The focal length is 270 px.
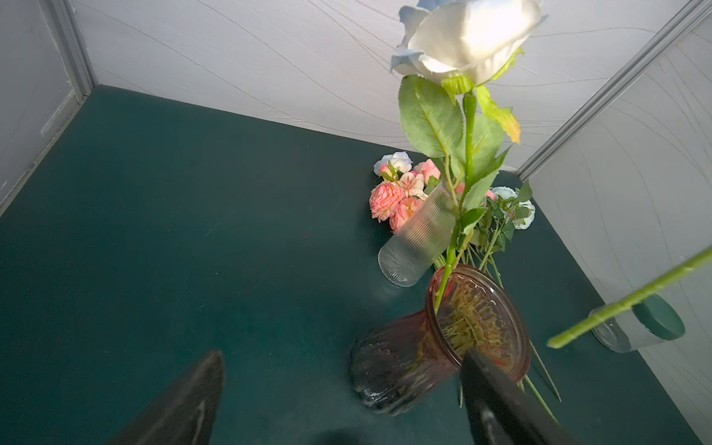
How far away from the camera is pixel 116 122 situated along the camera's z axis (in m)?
0.470

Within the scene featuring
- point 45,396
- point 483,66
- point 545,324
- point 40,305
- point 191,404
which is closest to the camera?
point 191,404

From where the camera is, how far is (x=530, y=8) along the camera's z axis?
0.123m

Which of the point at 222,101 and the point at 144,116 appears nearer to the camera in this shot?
the point at 144,116

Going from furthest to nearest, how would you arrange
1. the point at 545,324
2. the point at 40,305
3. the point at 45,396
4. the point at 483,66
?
1. the point at 545,324
2. the point at 40,305
3. the point at 45,396
4. the point at 483,66

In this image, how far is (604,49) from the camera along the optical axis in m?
0.653

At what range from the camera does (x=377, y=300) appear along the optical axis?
45.7 centimetres

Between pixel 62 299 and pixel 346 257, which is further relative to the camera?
pixel 346 257

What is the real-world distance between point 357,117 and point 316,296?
0.435m

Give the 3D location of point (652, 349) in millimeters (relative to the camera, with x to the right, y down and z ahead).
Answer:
(629, 252, 621)

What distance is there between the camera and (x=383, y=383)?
319mm

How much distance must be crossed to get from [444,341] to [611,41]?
81.1 centimetres

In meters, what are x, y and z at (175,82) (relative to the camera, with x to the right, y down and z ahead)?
(-0.375, -0.272, 0.533)

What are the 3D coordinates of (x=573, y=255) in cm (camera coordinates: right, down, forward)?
(60.2, 8.3, 79.2)

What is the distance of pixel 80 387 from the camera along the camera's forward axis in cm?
27.3

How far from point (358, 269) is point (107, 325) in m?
0.347

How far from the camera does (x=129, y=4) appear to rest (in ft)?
1.404

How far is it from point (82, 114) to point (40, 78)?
0.067 m

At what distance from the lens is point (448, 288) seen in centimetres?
26.7

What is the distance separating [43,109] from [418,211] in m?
0.646

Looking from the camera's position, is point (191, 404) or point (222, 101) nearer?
point (191, 404)

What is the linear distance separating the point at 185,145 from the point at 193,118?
0.081 meters

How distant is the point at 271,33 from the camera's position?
498 millimetres
